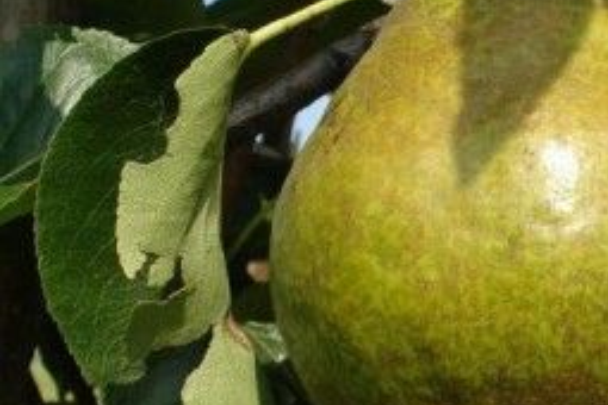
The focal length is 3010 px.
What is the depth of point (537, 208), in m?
0.449
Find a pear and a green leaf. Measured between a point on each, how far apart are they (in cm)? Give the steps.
Pear: at (540, 232), depth ≈ 44.9 cm
Green leaf: at (139, 206), depth ≈ 46.4 cm
Difference in the image plane ≈ 6.2 cm
Depth difference = 46.4 - 44.9 = 1.5 cm
Straight-line distance = √(difference in the image plane² + depth difference²) = √(6.2² + 1.5²) = 6.4 cm
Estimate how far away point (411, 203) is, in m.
0.455
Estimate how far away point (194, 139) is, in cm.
46.7
